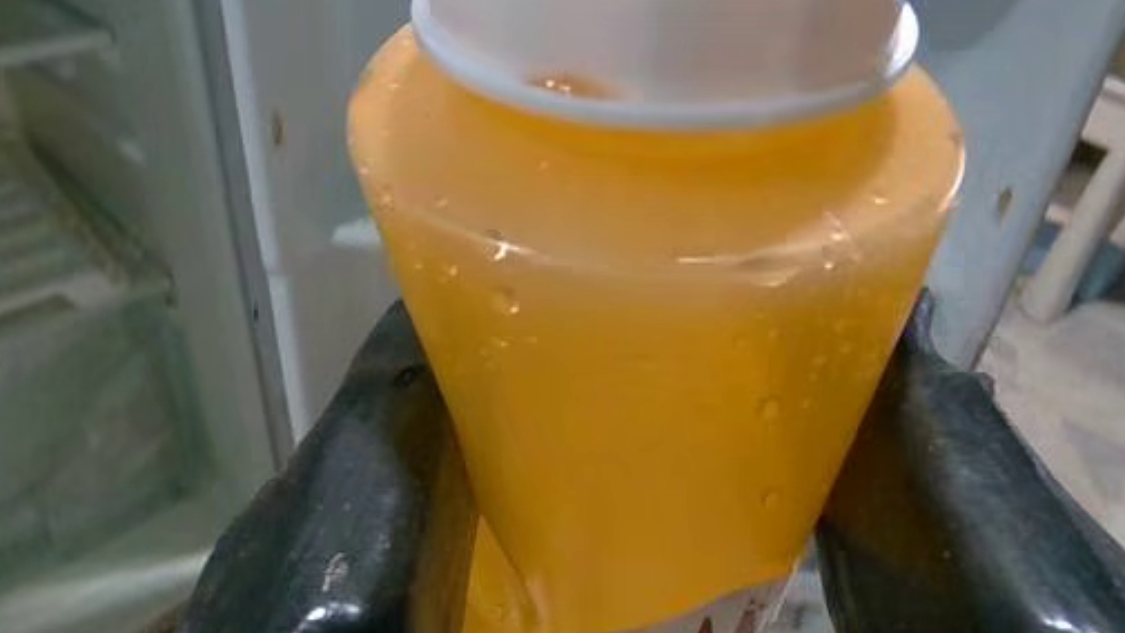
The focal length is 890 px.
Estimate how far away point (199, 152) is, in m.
0.521
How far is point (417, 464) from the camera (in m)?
0.065
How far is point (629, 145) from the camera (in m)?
0.060
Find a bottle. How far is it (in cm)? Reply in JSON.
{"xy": [658, 154], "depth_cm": 6.0}
